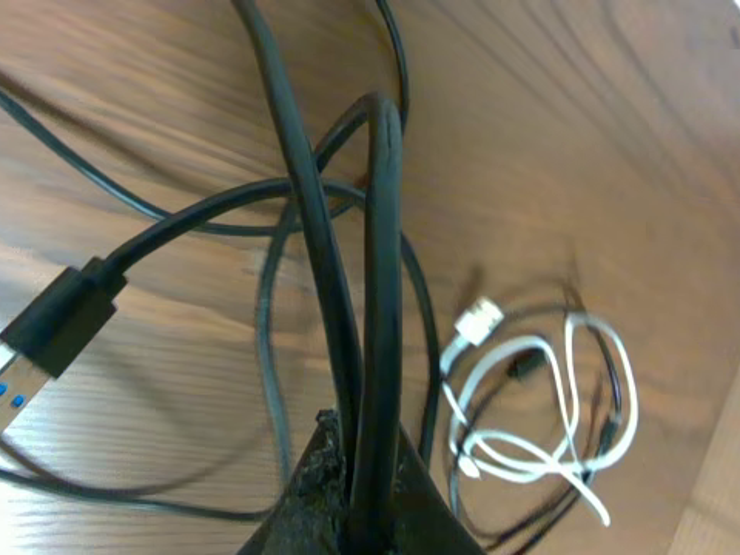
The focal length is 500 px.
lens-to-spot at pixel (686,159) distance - 16.2 inches
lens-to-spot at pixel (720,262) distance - 18.6 inches
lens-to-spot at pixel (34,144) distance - 7.2 inches
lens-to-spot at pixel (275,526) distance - 2.4 inches
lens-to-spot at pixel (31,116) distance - 7.1 inches
